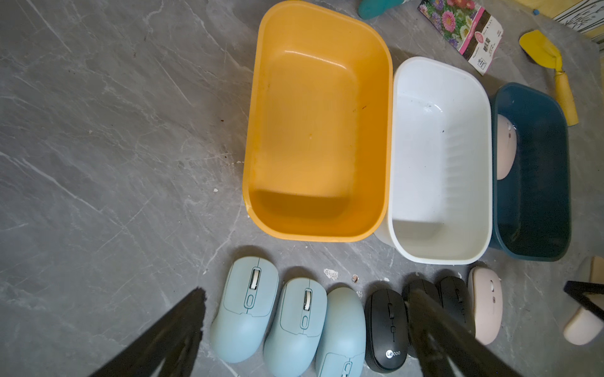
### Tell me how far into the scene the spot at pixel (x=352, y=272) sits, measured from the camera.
Its depth is about 11.6 inches.

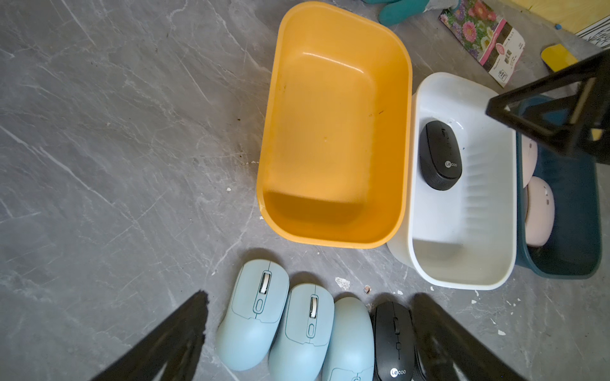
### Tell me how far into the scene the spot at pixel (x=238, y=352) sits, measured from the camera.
Its depth is about 8.2 inches.

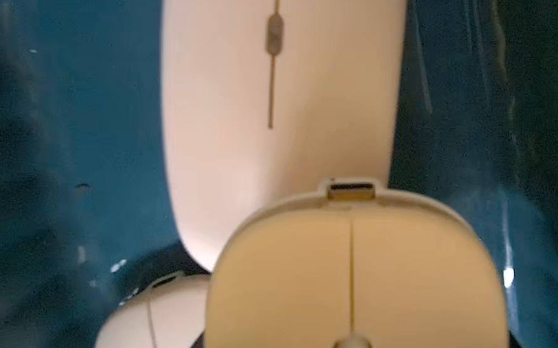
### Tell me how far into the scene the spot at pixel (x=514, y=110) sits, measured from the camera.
Its depth is about 4.2 inches.

